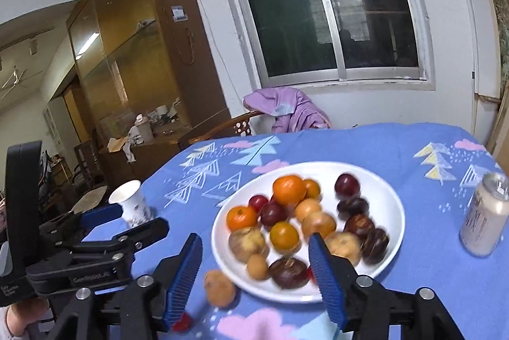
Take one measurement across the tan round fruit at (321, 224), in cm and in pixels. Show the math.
Real size ≈ 4.2 cm
Endpoints: (301, 226), (336, 223)
Apparent size = √((336 − 301)² + (226 − 223)²) = 35 px
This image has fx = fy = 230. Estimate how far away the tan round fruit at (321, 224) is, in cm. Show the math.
Distance = focal length × real size / apparent size = 230 × 4.2 / 35 = 27.6 cm
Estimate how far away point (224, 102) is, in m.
1.52
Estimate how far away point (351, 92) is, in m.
1.17
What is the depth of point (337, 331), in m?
0.18
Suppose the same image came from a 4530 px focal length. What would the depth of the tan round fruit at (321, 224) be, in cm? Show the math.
Distance = focal length × real size / apparent size = 4530 × 4.2 / 35 = 543.6 cm
